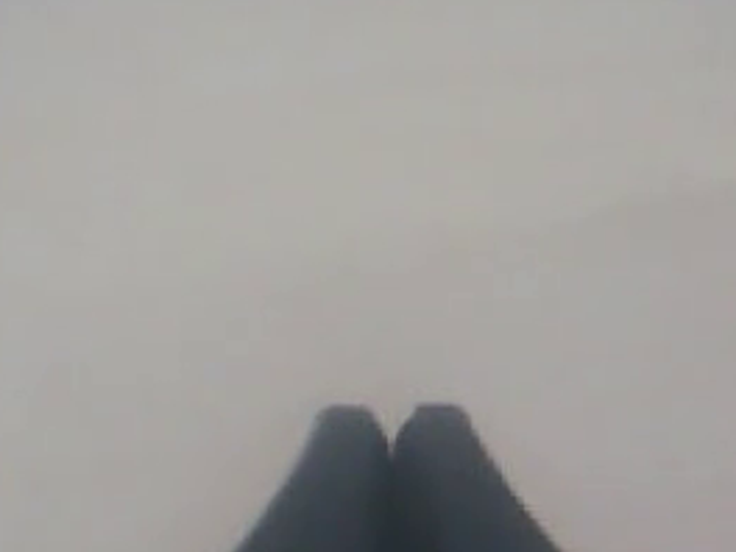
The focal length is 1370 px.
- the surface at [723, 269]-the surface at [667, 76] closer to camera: the surface at [723, 269]
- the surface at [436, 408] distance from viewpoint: 39.0 cm
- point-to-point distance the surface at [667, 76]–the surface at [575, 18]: 6.3 cm
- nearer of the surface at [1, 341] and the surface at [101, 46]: the surface at [1, 341]
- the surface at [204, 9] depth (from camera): 60.2 cm
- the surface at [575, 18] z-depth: 57.7 cm
